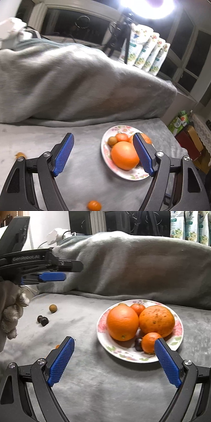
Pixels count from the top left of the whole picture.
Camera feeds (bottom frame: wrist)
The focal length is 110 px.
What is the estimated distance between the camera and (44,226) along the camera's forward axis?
0.383 metres

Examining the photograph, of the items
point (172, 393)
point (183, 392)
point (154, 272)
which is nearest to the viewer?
point (183, 392)

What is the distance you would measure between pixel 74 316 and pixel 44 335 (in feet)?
0.340

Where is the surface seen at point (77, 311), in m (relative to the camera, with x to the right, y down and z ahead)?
(-0.086, -0.016, 0.337)

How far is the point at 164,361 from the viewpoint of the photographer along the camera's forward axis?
0.087m

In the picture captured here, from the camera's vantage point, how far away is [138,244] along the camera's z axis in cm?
23.7

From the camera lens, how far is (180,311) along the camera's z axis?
268 mm

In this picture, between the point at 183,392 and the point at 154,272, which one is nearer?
the point at 183,392

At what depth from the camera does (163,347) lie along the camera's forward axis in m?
0.095

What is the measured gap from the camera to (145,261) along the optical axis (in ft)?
0.844

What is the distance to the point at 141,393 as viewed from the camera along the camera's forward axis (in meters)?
0.137

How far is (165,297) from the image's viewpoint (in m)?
0.302

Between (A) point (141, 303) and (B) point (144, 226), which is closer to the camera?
(A) point (141, 303)

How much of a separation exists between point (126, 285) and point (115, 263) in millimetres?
75

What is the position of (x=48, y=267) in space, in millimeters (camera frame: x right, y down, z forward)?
(-73, -59, 120)

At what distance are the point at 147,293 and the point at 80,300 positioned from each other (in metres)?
0.225

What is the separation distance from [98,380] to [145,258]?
0.294 m
